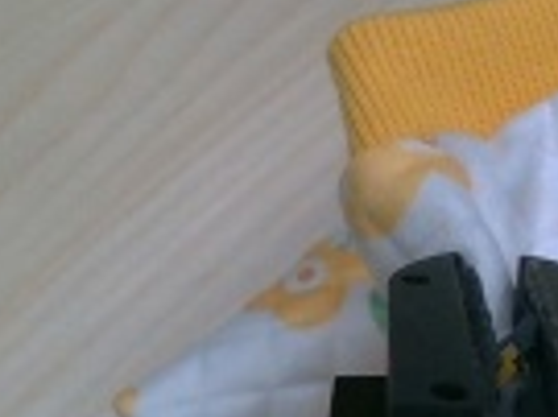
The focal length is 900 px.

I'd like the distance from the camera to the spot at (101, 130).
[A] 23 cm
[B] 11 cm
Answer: [A]
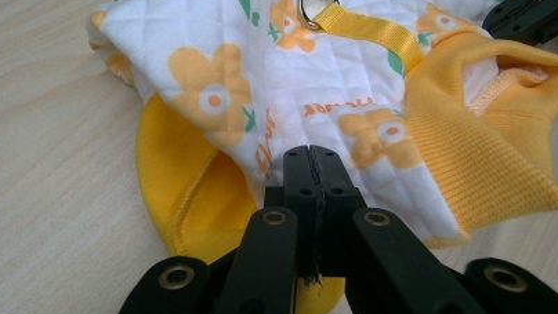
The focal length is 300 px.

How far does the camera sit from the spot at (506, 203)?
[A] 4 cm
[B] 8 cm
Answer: [B]
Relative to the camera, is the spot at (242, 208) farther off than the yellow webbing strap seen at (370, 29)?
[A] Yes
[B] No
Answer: [B]
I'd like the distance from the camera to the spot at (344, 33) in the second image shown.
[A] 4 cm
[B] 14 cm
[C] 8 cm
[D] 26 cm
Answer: [B]
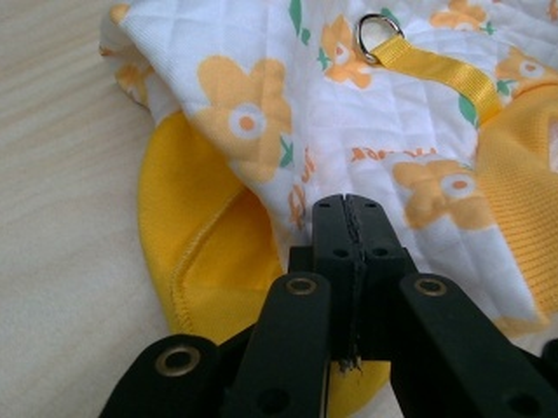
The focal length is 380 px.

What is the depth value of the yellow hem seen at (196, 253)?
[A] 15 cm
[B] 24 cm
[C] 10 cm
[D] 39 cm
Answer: [C]
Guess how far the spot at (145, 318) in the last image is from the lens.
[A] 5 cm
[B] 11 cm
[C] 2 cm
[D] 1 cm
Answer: [B]
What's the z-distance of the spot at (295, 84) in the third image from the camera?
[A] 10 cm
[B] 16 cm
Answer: [A]
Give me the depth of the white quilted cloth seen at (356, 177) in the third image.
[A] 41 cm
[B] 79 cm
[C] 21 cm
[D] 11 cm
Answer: [D]
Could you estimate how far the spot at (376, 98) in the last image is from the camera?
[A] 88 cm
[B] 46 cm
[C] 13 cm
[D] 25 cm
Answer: [C]
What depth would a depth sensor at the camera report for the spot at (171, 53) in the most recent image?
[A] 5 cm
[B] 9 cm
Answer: [B]
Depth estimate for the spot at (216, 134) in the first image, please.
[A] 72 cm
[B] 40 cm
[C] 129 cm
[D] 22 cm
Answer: [D]
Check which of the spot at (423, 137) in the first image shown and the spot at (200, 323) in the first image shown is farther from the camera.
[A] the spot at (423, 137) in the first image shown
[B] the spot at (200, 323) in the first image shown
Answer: [B]
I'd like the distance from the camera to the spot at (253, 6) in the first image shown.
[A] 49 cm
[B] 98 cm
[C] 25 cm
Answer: [C]
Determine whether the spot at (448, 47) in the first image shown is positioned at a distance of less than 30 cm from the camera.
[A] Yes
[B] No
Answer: [A]
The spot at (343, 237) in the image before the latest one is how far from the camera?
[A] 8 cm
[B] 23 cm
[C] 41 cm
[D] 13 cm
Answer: [A]
